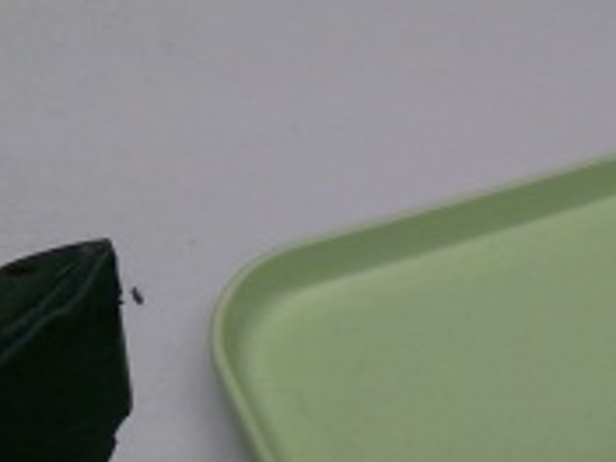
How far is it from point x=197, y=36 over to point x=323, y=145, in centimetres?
9.5
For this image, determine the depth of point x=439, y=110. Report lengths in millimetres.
300
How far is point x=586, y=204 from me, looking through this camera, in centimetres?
24.8
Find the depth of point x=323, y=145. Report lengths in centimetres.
28.0
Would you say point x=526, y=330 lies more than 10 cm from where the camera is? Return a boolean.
true
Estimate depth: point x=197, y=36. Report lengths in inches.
13.4
